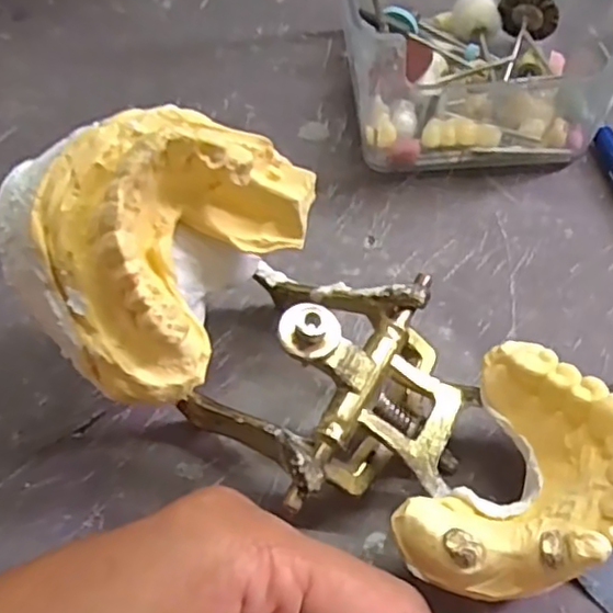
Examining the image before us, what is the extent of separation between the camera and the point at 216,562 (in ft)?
0.412

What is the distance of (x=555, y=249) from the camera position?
23.4cm

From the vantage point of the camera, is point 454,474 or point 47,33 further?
point 47,33

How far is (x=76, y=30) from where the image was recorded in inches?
11.92

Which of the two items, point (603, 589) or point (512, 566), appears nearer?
point (512, 566)

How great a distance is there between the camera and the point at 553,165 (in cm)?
25.4

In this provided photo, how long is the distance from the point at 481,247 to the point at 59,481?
154 millimetres

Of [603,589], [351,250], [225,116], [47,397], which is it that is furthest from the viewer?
[225,116]

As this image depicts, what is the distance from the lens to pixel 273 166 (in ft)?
0.588

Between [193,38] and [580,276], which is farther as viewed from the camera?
[193,38]

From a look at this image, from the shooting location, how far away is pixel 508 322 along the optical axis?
0.219 metres

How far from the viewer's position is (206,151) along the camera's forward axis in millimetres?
157

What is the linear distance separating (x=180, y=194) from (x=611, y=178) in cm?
16.5

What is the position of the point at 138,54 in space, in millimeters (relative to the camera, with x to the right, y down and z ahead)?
(-65, -99, 293)

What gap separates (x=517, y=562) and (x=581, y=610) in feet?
0.150

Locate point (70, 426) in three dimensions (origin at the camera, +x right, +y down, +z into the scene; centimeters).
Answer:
(-6.8, 3.6, 20.5)

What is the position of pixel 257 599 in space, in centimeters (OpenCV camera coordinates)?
(-0.9, 5.7, 12.8)

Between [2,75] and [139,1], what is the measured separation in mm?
65

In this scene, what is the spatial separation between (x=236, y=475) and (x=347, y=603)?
70 mm

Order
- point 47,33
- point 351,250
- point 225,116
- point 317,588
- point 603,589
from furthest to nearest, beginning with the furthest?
point 47,33, point 225,116, point 351,250, point 603,589, point 317,588

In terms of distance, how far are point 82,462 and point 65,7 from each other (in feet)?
0.674

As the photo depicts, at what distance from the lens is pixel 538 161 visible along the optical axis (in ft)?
0.825

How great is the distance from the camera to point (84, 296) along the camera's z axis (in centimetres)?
15.1
